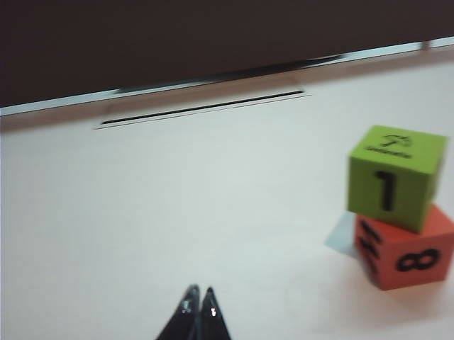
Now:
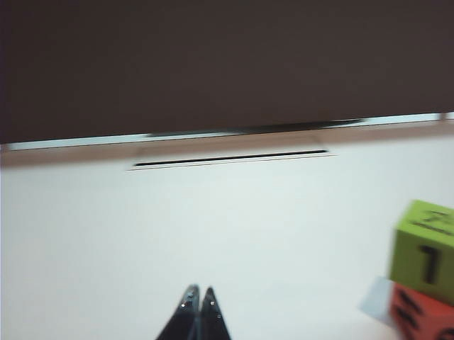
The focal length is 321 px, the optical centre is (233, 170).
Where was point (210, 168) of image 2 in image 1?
[181, 120]
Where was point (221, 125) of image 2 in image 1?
[193, 74]
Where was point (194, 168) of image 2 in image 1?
[165, 121]
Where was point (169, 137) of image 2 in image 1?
[140, 92]
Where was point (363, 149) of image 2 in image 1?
[341, 86]
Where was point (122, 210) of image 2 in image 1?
[89, 169]
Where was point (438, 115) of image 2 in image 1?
[420, 44]
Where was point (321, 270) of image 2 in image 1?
[289, 209]
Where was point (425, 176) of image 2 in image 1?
[403, 107]
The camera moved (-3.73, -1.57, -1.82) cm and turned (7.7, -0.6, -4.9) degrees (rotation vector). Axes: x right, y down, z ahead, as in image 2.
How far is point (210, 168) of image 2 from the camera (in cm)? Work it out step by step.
In image 1: (181, 120)
Lens distortion: small
Without the rotation = (181, 120) rotated by (-7.7, 0.6, 4.9) degrees = (188, 159)
Disparity in x = 188 - 210 = -22 px
Pixels from centre = 188 - 233 = -45 px
Depth = (focal length * move right - pixels from centre * move ahead) / disparity = (321 * (-3.73) - (-45) * (-1.82)) / (-22) = (-1197.33 - 81.9) / (-22) = -1279.23 / (-22) = 58.1 cm
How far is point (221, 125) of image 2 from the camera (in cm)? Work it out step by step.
In image 1: (193, 74)
Lens distortion: small
Without the rotation = (193, 74) rotated by (-7.7, 0.6, 4.9) degrees = (204, 117)
Disparity in x = 204 - 221 = -17 px
Pixels from centre = 204 - 233 = -29 px
Depth = (focal length * move right - pixels from centre * move ahead) / disparity = (321 * (-3.73) - (-29) * (-1.82)) / (-17) = (-1197.33 - 52.78) / (-17) = -1250.11 / (-17) = 73.5 cm
